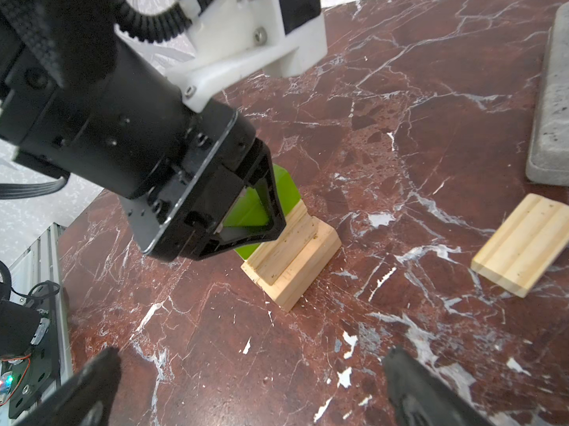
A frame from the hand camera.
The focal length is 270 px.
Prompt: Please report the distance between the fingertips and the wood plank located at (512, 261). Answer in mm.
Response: 179 millimetres

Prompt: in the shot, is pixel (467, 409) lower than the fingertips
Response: yes

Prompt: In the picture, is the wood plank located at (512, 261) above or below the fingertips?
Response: above

